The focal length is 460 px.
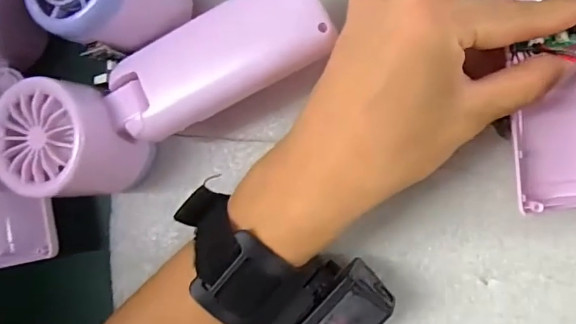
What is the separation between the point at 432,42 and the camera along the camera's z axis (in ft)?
0.50

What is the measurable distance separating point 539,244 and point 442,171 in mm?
57

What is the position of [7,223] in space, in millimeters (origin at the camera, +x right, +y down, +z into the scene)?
(-157, 35, 268)

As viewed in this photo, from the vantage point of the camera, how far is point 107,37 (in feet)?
0.70

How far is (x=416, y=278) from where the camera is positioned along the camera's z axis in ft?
0.74

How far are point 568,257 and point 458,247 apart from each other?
5.0 cm

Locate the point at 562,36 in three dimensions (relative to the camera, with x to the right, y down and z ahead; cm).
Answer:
(11.7, -5.4, 18.8)

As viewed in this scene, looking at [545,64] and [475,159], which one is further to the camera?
[475,159]

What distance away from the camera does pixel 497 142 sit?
220mm

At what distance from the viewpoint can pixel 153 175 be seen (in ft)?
0.84

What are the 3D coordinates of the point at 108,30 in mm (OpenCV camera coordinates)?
(-79, -58, 209)

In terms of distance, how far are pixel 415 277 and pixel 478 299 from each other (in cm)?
3.1

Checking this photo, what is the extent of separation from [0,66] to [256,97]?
0.462 feet

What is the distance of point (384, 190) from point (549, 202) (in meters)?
0.09

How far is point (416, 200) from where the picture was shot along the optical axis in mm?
226

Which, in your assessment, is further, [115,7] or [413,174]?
[115,7]

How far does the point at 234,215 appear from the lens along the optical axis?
0.20 m

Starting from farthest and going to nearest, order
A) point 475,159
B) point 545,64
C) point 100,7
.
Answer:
point 475,159, point 100,7, point 545,64

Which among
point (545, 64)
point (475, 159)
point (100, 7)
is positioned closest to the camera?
point (545, 64)

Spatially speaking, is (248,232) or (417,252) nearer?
(248,232)

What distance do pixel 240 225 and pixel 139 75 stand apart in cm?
8.3

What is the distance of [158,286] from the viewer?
22.2 centimetres

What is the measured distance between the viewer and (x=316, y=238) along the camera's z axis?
0.18 metres
